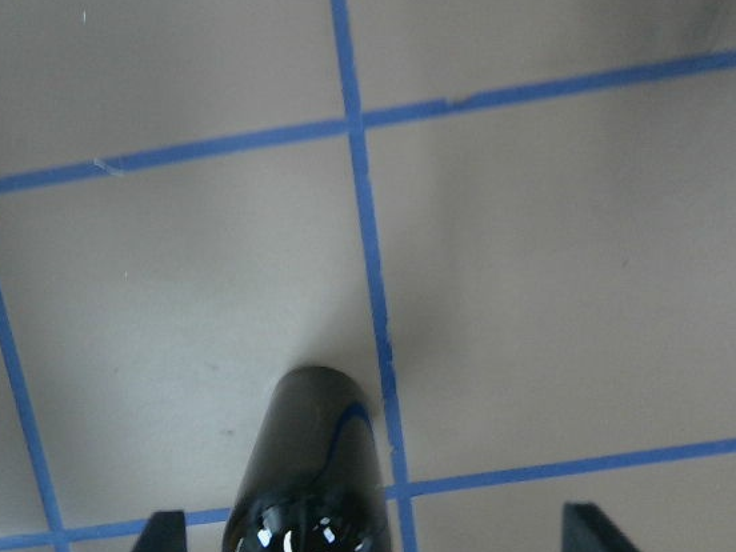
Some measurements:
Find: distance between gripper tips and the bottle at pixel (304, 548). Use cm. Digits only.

9.3

